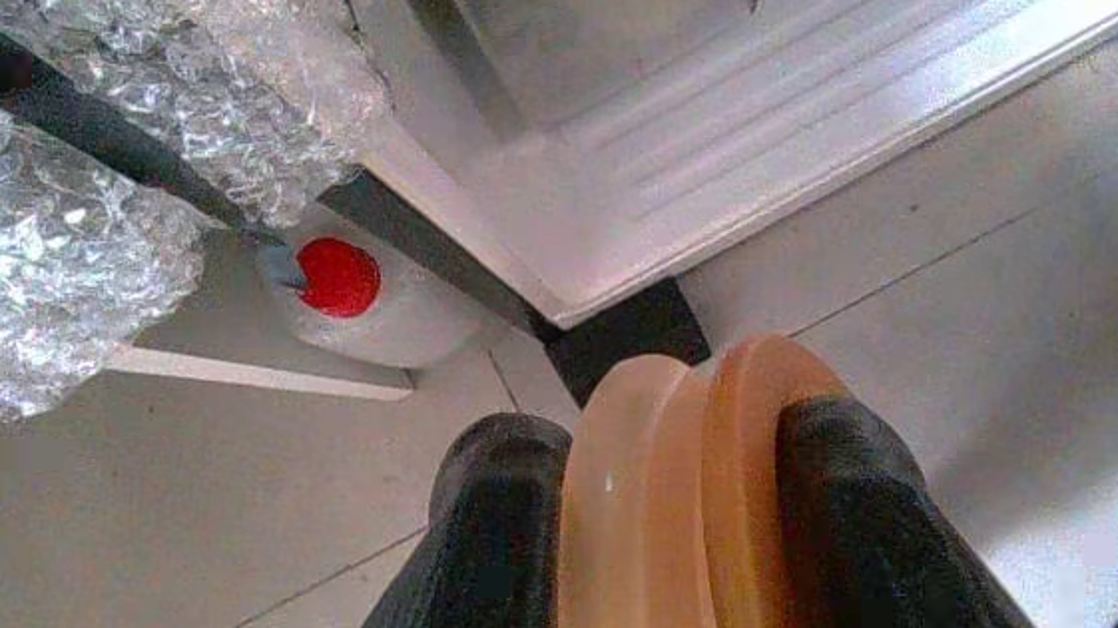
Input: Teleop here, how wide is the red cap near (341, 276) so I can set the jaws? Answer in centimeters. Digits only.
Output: 3.8
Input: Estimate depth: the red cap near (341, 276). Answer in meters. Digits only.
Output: 0.430
